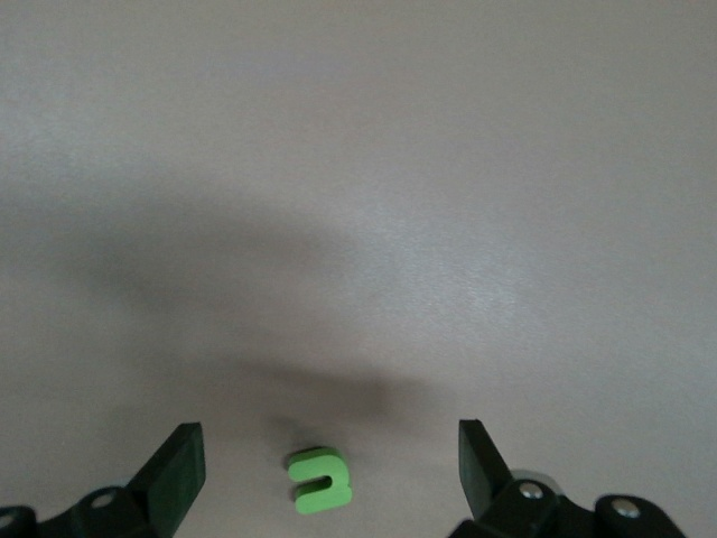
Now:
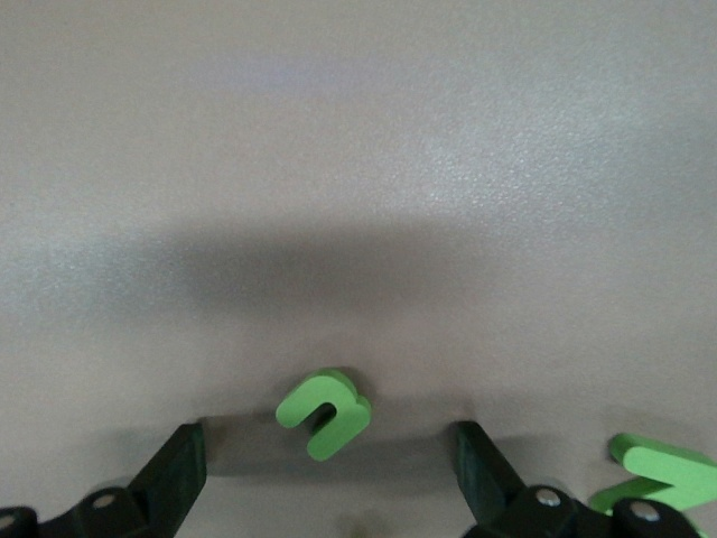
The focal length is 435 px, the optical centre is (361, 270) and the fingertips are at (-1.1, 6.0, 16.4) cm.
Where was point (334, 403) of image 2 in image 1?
[333, 478]
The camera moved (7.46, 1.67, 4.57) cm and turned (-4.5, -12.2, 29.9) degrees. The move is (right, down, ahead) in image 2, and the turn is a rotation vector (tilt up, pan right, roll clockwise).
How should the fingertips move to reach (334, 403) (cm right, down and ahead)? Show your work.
In image 1: (333, 478)
Lens distortion: small
With the camera's turn undone = (333, 478) rotated by (4.5, 12.2, -29.9) degrees = (521, 408)
Parallax in x = 521 - 334 = 187 px
Pixels from centre = 521 - 361 = 160 px
Depth = (focal length · move right - pixels from centre · move ahead) / parallax = (435 · 7.46 - 160 · 4.57) / 187 = (3245.1 - 731.2) / 187 = 2513.9 / 187 = 13.4 cm
Right of the camera = (x - centre x) · depth / focal length = (334 - 361) · 13.4 / 435 = -0.8 cm
Down from the camera = (y - centre y) · depth / focal length = (403 - 270) · 13.4 / 435 = 4.1 cm
From the fingertips = (right, down, depth) - fingertips = (-0.8, 4.1, 13.4) - (-1.1, 6.0, 16.4) = (0.3, -1.9, -3.0) cm
Between the fingers? no
